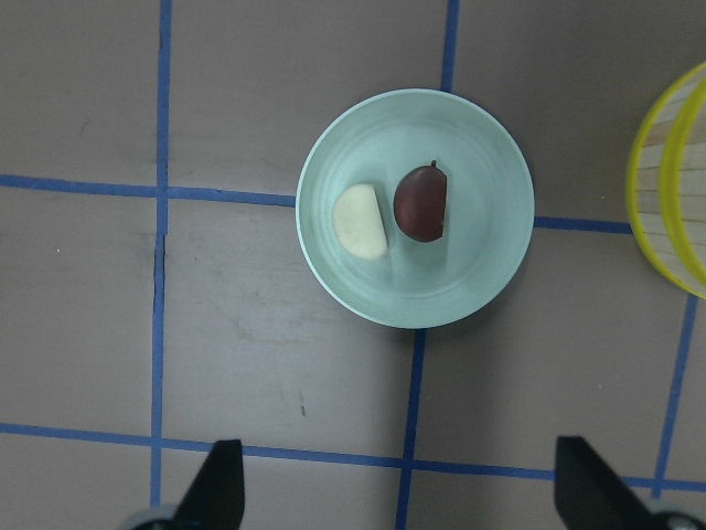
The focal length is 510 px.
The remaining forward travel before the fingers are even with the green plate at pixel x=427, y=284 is 11.9 inches.
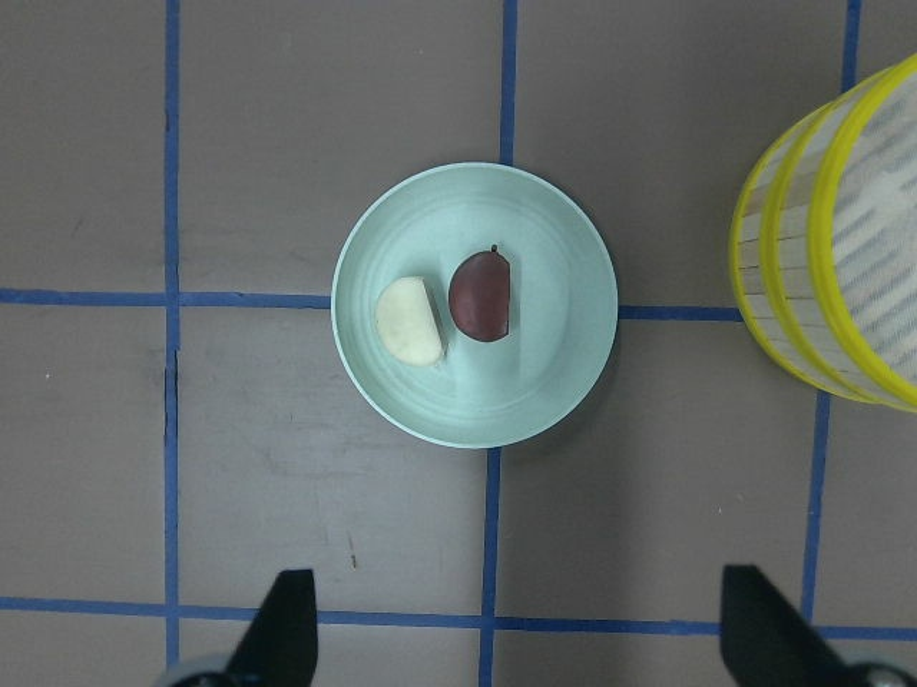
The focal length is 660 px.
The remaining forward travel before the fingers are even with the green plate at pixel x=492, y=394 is 13.0 inches.
